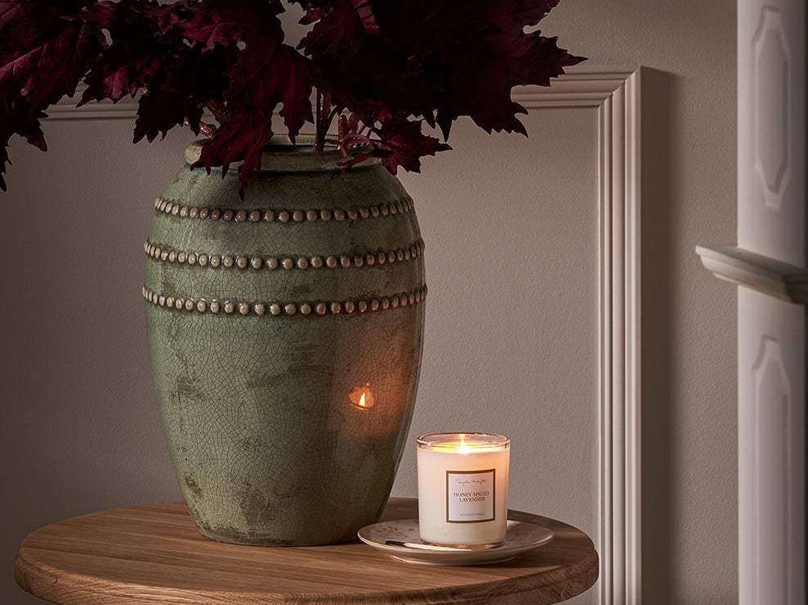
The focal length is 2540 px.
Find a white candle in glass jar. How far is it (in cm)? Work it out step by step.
Pixel: (463, 489)
Endpoints: (461, 433), (463, 546)
Apparent size = sqrt((463 - 461)**2 + (546 - 433)**2) = 113 px
Actual size ~ 8.9 cm
Distance from the camera = focal length * actual size / apparent size = 2540 * 8.9 / 113 = 200.1 cm
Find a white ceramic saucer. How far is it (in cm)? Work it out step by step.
Pixel: (443, 555)
Endpoints: (359, 538), (549, 543)
Apparent size = sqrt((549 - 359)**2 + (543 - 538)**2) = 190 px
Actual size ~ 14.8 cm
Distance from the camera = focal length * actual size / apparent size = 2540 * 14.8 / 190 = 197.9 cm
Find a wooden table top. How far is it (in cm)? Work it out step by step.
Pixel: (281, 580)
Endpoints: (15, 566), (591, 580)
Apparent size = sqrt((591 - 15)**2 + (580 - 566)**2) = 576 px
Actual size ~ 44.0 cm
Distance from the camera = focal length * actual size / apparent size = 2540 * 44.0 / 576 = 194.0 cm
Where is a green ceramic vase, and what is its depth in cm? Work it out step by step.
Pixel: (284, 342)
Endpoints: (284, 541), (288, 143)
Apparent size = sqrt((288 - 284)**2 + (541 - 143)**2) = 398 px
Actual size ~ 30.8 cm
Distance from the camera = focal length * actual size / apparent size = 2540 * 30.8 / 398 = 196.6 cm
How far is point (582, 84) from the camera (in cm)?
235.3
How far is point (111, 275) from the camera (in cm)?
233.9
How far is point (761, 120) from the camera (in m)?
1.71
